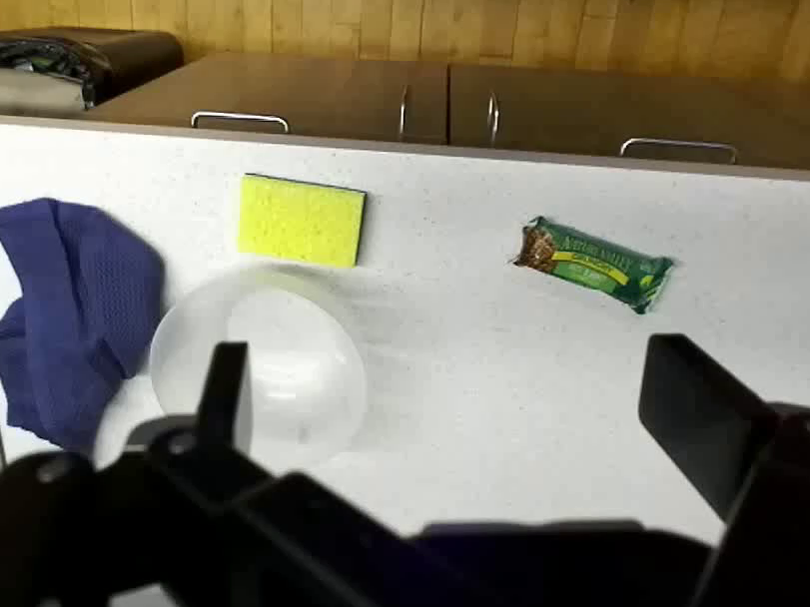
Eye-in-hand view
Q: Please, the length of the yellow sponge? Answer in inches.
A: I'd put the yellow sponge at 4.3 in.
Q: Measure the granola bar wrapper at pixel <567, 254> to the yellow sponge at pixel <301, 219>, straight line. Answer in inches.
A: Roughly 9.4 in in a straight line.
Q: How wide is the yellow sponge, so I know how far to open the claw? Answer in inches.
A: I'd put it at 2.8 in.
